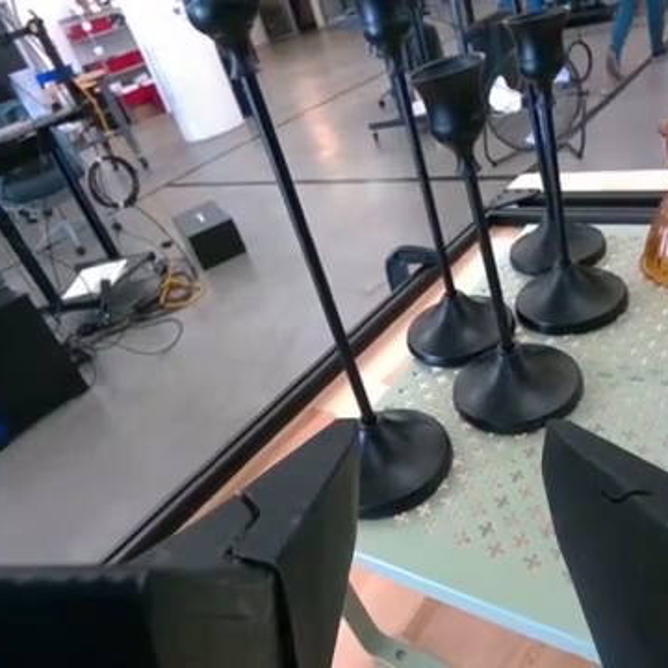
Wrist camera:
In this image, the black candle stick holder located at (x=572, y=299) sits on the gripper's right.
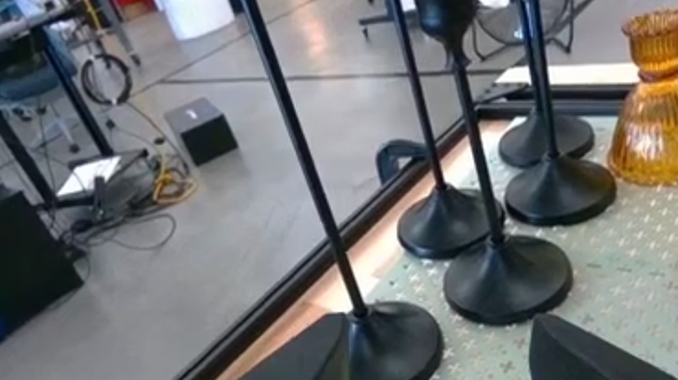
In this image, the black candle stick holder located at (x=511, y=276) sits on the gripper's right.
